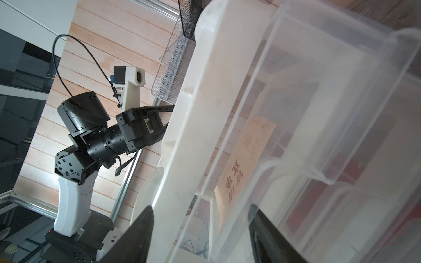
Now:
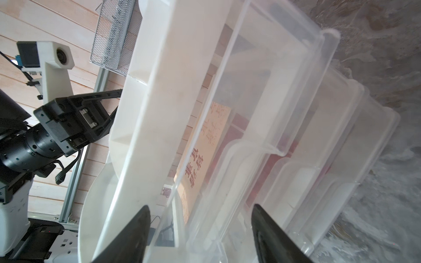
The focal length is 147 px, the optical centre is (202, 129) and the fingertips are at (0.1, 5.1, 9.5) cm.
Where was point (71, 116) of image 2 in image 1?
[138, 123]
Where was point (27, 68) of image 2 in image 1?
[116, 85]
